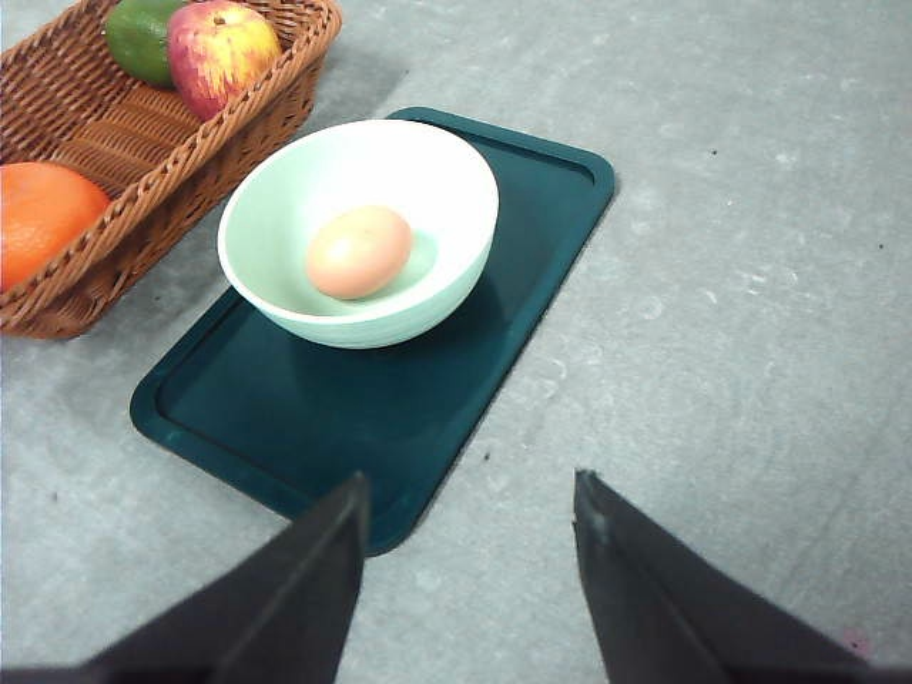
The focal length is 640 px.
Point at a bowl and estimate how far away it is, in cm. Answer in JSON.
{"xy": [415, 171], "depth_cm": 34.5}
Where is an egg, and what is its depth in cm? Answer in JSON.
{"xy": [358, 252], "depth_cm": 32.6}
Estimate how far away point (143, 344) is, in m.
0.352
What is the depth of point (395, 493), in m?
0.286
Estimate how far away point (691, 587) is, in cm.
8.2
